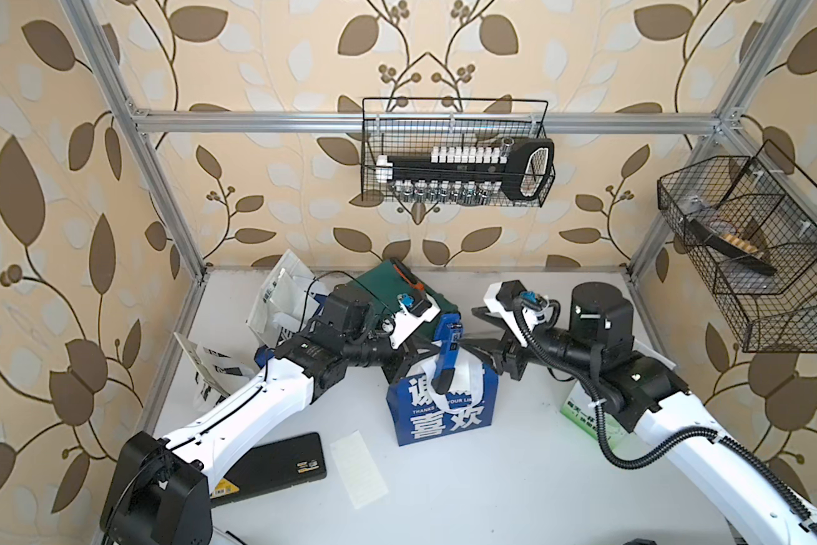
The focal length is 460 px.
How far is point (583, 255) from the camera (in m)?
1.233
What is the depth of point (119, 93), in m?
0.882
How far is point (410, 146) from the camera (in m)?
0.963
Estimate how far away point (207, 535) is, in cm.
47.3
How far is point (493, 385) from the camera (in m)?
0.860
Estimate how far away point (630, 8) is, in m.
0.793
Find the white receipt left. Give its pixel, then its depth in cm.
(364, 482), 88.1 cm
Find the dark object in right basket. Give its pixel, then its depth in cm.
(717, 244), 75.2 cm
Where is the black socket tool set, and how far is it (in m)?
(515, 170), 0.853 m
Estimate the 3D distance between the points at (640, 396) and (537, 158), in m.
0.486
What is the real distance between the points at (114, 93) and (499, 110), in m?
0.749
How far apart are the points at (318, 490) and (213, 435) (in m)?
0.454
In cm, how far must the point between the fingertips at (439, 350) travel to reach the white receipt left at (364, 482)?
31.1
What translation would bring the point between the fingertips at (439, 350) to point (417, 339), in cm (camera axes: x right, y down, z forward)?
-3.8, -2.1, -3.7
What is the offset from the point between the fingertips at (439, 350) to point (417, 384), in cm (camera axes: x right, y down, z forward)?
-3.3, 6.6, 6.0
